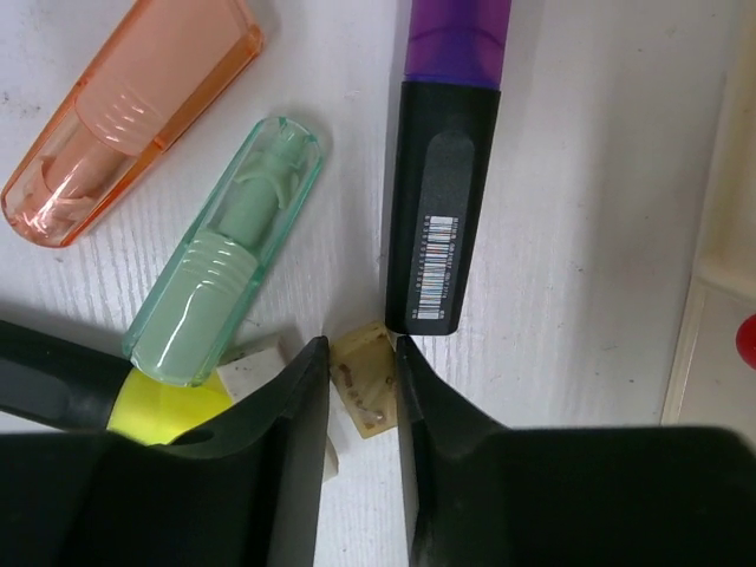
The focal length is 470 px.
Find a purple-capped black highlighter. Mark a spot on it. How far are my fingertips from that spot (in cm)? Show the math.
Where the fingertips would meet: at (364, 347), depth ≈ 14.9 cm
Purple-capped black highlighter: at (457, 36), depth ≈ 11.6 cm
Ahead = object depth - fingertip depth = 11.6 - 14.9 = -3.3 cm
Right of the fingertips ≈ 2.5 cm
Down from the fingertips ≈ -8.2 cm
Straight-line distance = √(ahead² + right² + down²) = √((-3.3)² + 2.5² + (-8.2)²) = 9.2 cm
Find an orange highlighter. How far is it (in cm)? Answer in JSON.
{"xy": [174, 52], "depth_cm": 11.2}
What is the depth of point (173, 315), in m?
0.14
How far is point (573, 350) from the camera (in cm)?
16.8
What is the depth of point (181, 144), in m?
0.13
